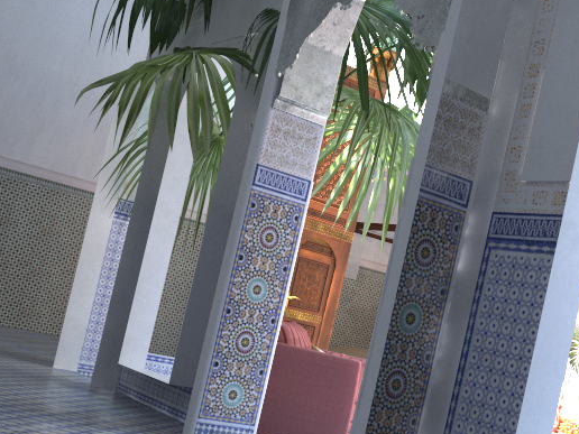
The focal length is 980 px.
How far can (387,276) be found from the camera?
322 centimetres

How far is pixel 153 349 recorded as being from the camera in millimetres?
9454

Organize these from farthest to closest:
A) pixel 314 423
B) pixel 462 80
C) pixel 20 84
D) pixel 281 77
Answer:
pixel 20 84 → pixel 314 423 → pixel 281 77 → pixel 462 80

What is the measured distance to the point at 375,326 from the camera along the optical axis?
3.20 meters

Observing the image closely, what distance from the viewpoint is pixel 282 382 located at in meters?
5.47

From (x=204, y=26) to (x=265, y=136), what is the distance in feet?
4.36

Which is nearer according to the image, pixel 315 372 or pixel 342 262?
pixel 315 372

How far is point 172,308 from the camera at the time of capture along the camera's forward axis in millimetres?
9542

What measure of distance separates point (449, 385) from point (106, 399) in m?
2.31

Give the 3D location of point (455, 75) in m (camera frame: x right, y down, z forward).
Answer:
(0.57, -0.48, 3.36)

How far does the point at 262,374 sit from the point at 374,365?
3.85 ft

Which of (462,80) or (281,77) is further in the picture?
(281,77)

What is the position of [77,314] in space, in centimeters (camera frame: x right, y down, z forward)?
(-128, 60, 614)

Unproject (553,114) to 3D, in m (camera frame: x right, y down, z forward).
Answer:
(0.86, -0.33, 3.15)

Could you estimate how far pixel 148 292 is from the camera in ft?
17.5

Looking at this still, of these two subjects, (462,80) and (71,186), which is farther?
(71,186)

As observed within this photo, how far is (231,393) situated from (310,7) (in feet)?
5.39

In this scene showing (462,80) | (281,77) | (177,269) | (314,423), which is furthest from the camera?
(177,269)

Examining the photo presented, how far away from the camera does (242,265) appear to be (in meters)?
4.19

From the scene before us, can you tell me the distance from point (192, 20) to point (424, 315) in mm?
3157

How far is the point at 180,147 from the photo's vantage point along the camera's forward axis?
540 centimetres

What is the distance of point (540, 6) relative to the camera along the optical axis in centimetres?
335

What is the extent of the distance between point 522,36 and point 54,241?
248 inches
